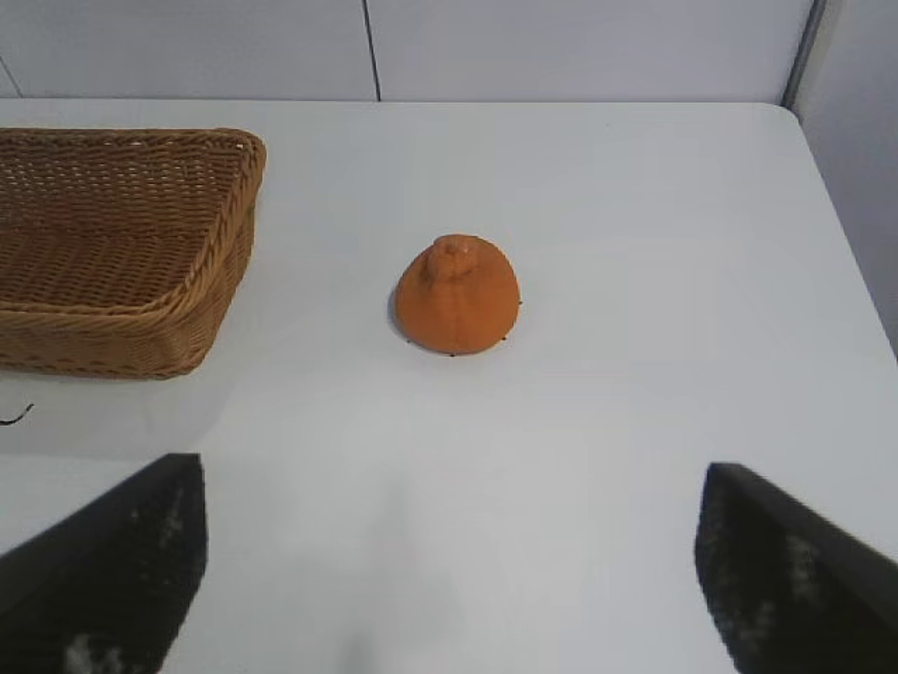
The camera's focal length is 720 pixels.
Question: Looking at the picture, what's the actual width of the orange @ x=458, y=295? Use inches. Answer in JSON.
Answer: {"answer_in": 3.2}

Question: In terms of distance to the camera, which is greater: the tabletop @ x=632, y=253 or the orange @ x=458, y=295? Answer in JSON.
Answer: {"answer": "tabletop"}

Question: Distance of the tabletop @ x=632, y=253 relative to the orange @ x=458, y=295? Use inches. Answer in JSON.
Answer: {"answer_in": 6.0}

